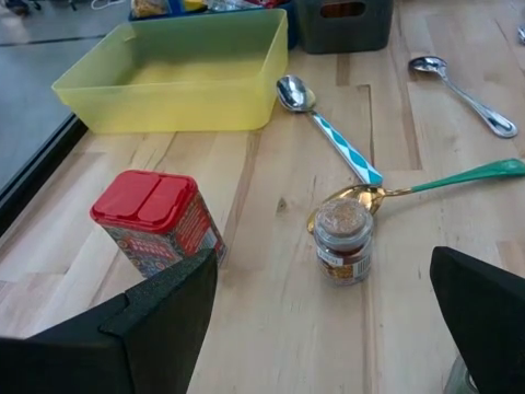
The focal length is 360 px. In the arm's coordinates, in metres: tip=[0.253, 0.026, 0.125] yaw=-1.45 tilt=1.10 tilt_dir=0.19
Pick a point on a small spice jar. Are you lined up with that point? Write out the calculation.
Small spice jar: at (345, 218)
Spot straight below the gripper: (343, 391)
Gap right in the picture ≈ 0.011 m
Gap up in the picture ≈ 0.085 m
Picture right, in the arm's axes = (cos(yaw), sin(yaw)) = (cos(-1.45), sin(-1.45)) = (0.121, -0.993)
Picture up, in the arm's axes = (-sin(yaw), cos(yaw)) = (0.993, 0.121)
Move = gap right × picture right + gap up × picture up = 0.011 × (0.121, -0.993) + 0.085 × (0.993, 0.121) = (0.086, -0.001) m
New position = tip + move = (0.253, 0.026) + (0.086, -0.001) = (0.339, 0.025) m
Distance to move = √(0.086² + (-0.001)²) = 0.086 m
Lined up (within 0.02 m)? 0.086 ≥ 0.02, so no
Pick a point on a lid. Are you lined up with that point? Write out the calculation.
Lid: at (140, 204)
Spot straight below the gripper: (343, 391)
Gap right in the picture ≈ -0.119 m
Gap up in the picture ≈ 0.094 m
Picture right, in the arm's axes = (cos(yaw), sin(yaw)) = (cos(-1.45), sin(-1.45)) = (0.121, -0.993)
Picture up, in the arm's axes = (-sin(yaw), cos(yaw)) = (0.993, 0.121)
Move = gap right × picture right + gap up × picture up = -0.119 × (0.121, -0.993) + 0.094 × (0.993, 0.121) = (0.079, 0.130) m
New position = tip + move = (0.253, 0.026) + (0.079, 0.130) = (0.332, 0.156) m
Distance to move = √(0.079² + 0.130²) = 0.152 m
Lined up (within 0.02 m)? 0.152 ≥ 0.02, so no
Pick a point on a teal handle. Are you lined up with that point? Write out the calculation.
Teal handle: at (504, 169)
Spot straight below the gripper: (343, 391)
Gap right in the picture ≈ 0.154 m
Gap up in the picture ≈ 0.163 m
Picture right, in the arm's axes = (cos(yaw), sin(yaw)) = (cos(-1.45), sin(-1.45)) = (0.121, -0.993)
Picture up, in the arm's axes = (-sin(yaw), cos(yaw)) = (0.993, 0.121)
Move = gap right × picture right + gap up × picture up = 0.154 × (0.121, -0.993) + 0.163 × (0.993, 0.121) = (0.180, -0.133) m
New position = tip + move = (0.253, 0.026) + (0.180, -0.133) = (0.433, -0.107) m
Distance to move = √(0.180² + (-0.133)²) = 0.224 m
Lined up (within 0.02 m)? 0.224 ≥ 0.02, so no
